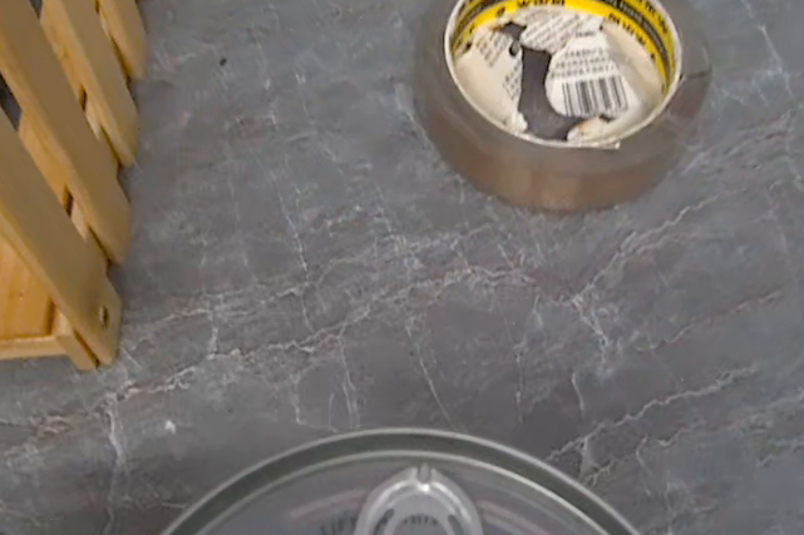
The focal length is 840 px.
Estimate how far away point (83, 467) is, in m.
0.245
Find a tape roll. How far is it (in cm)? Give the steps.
Pixel: (556, 44)
Opposite edges: (424, 11), (685, 135)
Size in the image = √((685 - 424)² + (135 - 11)²) = 289 px
Actual size ≈ 9.8 cm
Distance from the camera = focal length · actual size / size in the image = 840 · 9.8 / 289 = 28.5 cm
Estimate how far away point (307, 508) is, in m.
0.105
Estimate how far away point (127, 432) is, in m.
0.250
